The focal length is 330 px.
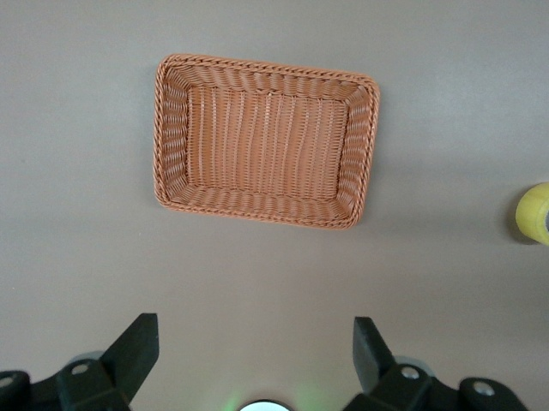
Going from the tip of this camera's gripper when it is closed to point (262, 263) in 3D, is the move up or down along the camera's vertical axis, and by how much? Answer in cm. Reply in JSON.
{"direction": "down", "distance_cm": 4.0}

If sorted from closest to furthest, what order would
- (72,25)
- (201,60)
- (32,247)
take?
(201,60), (72,25), (32,247)

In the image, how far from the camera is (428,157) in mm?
578

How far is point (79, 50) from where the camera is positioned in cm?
55.5

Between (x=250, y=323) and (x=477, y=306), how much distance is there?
44.3 centimetres

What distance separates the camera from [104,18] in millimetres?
543

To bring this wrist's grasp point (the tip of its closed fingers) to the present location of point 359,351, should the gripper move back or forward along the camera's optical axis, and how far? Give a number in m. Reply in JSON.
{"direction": "back", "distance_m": 0.026}

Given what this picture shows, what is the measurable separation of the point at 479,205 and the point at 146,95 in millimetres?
621

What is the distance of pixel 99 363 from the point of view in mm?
109

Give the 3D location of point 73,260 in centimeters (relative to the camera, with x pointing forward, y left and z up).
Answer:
(64.2, 39.7, -10.1)

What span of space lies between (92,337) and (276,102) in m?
0.598

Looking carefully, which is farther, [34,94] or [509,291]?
[509,291]

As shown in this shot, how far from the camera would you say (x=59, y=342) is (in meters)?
0.684

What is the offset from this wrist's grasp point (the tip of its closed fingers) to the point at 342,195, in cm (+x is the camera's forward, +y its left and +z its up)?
(41.9, -12.5, 8.6)

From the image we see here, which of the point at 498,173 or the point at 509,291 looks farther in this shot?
the point at 509,291

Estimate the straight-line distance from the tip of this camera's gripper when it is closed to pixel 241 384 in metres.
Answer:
0.614

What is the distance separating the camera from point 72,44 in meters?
0.553

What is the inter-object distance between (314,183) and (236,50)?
260mm

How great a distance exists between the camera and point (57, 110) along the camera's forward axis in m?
0.579

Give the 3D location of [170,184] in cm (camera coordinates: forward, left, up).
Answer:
(56.3, 18.1, 4.2)

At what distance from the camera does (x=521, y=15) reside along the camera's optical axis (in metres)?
0.524

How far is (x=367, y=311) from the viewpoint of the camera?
25.43 inches

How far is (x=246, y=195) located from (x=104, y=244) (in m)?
0.294

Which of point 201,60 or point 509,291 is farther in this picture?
point 509,291

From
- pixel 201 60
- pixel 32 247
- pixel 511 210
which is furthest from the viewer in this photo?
pixel 32 247

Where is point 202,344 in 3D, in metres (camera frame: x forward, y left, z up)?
(0.674, 0.153, -0.276)

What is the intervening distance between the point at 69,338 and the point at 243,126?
0.564 metres
